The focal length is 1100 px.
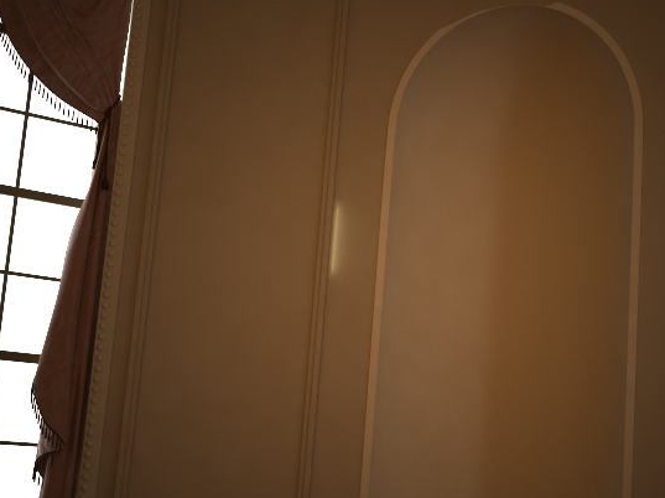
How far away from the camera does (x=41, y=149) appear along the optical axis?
4328 millimetres

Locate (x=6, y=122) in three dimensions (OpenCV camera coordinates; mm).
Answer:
(-1239, -483, 4275)

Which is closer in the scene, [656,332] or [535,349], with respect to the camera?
[656,332]

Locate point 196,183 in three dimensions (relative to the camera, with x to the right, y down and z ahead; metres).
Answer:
(-0.51, -0.25, 4.21)

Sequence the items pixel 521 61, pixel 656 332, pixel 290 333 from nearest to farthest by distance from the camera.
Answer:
1. pixel 656 332
2. pixel 290 333
3. pixel 521 61

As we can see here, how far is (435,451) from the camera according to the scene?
4.30 meters

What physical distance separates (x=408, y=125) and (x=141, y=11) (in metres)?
1.12

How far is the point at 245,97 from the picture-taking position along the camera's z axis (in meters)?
4.28

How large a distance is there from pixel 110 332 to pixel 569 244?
182 centimetres

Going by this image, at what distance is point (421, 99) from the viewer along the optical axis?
4.39m

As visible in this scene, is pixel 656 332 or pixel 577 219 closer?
pixel 656 332

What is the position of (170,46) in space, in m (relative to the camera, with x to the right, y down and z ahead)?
(-0.62, -0.78, 4.28)

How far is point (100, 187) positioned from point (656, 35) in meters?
2.13

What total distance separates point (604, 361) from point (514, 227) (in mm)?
699

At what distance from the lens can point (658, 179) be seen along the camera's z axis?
387 centimetres

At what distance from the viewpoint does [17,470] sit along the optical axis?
414cm

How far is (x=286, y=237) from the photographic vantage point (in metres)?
4.18

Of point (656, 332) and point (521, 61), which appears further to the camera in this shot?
point (521, 61)

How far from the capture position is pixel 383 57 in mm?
4276

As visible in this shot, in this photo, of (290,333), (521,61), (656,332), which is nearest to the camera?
(656,332)

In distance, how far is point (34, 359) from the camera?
4.20 m

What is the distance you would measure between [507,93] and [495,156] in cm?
26

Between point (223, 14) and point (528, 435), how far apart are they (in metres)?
2.04
